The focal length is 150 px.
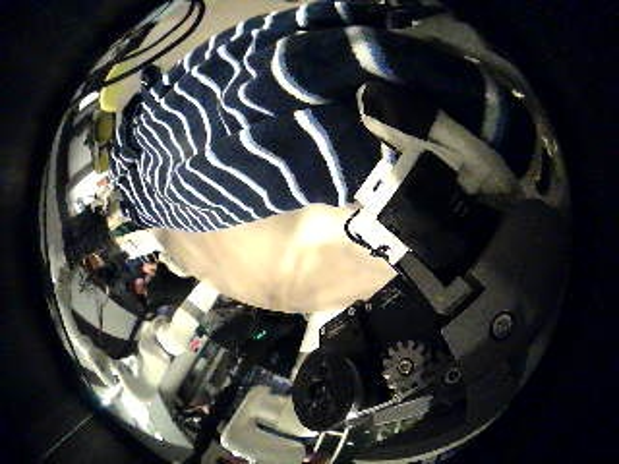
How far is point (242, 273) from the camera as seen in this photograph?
0.848ft

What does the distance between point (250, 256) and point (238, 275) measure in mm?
86

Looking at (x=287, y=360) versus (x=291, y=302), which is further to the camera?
(x=287, y=360)

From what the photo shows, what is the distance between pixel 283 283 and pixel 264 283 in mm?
45

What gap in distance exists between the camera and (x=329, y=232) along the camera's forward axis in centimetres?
15.0

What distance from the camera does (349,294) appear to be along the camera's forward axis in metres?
0.20

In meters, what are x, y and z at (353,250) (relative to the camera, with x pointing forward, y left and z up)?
(0.153, -0.053, -0.024)

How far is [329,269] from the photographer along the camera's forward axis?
179 millimetres

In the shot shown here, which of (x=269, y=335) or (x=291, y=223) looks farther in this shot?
(x=269, y=335)

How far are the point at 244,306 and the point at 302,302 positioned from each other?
0.42 metres

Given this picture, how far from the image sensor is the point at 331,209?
13.5 cm

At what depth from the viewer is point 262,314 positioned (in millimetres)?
454

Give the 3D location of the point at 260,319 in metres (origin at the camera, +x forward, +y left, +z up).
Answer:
(0.438, 0.151, -0.314)

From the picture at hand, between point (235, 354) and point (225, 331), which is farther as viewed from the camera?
point (225, 331)

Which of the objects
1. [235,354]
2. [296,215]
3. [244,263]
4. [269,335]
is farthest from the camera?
[269,335]

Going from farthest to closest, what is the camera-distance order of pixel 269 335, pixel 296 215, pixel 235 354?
pixel 269 335 → pixel 235 354 → pixel 296 215

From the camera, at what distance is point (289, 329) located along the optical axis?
44.1 cm

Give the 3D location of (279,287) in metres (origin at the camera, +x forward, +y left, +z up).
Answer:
(0.240, 0.043, -0.102)

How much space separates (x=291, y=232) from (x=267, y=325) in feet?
1.46

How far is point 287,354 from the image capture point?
0.36 meters

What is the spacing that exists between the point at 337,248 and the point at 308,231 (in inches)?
1.48

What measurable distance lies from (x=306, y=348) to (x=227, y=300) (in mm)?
427

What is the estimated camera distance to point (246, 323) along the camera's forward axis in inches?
19.28
